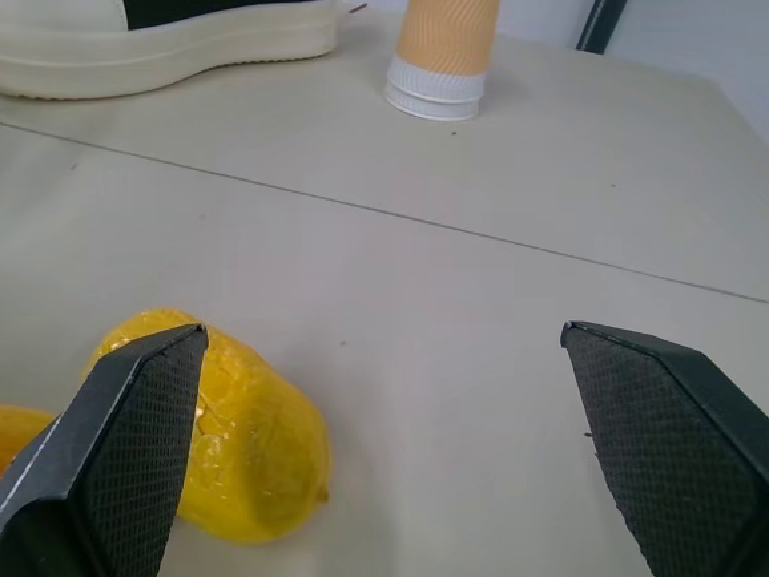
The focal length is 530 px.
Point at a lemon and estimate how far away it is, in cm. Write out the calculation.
Location: (258, 465)
Edge pixels: (247, 542), (273, 370)
Apparent size = sqrt((273 - 247)**2 + (542 - 370)**2) = 174 px
Physical size ~ 4.5 cm
Depth = focal length * physical size / apparent size = 530 * 4.5 / 174 = 13.7 cm
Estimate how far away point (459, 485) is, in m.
0.161
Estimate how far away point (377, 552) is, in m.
0.144
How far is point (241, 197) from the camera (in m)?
0.270
